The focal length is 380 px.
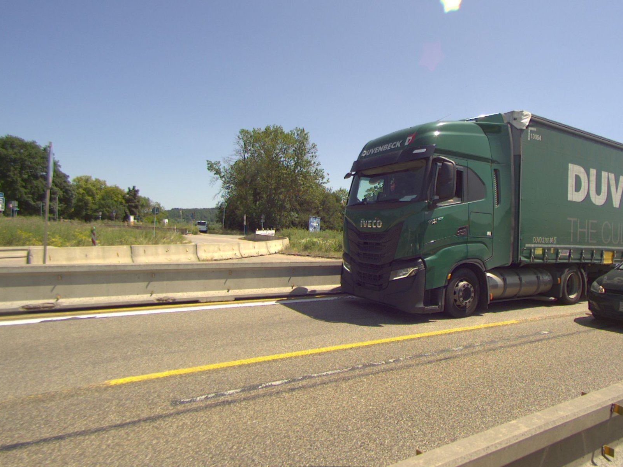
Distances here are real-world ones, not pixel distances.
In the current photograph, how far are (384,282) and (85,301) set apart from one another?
561cm

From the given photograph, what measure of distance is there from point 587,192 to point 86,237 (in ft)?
79.7

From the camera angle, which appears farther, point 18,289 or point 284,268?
point 284,268

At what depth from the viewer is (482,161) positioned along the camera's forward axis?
7.35m

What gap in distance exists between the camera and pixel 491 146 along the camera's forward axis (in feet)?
24.6

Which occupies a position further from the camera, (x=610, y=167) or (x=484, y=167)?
(x=610, y=167)

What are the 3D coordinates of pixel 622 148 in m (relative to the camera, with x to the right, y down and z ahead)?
(8.45, -2.22, 10.04)

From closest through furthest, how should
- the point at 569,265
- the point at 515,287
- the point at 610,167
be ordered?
1. the point at 515,287
2. the point at 569,265
3. the point at 610,167

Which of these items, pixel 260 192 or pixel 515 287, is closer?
pixel 515 287

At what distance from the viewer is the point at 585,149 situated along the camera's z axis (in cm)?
903

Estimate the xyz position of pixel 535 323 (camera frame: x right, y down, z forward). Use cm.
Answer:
(397, 154, 658)

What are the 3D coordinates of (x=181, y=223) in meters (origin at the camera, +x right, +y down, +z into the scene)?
(-18.32, -1.29, 55.26)

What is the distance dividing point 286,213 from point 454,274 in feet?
191

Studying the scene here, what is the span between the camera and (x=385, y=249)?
7967mm

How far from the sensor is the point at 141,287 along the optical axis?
24.6ft

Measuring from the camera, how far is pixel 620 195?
10.0m

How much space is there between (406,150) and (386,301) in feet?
10.4

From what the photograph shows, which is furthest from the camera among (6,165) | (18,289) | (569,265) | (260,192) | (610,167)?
(6,165)

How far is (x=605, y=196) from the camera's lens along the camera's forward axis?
9.59 m

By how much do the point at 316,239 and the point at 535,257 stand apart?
18.0 m

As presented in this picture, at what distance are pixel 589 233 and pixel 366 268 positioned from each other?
586 centimetres

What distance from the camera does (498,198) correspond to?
756 centimetres

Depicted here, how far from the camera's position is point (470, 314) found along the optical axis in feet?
23.9
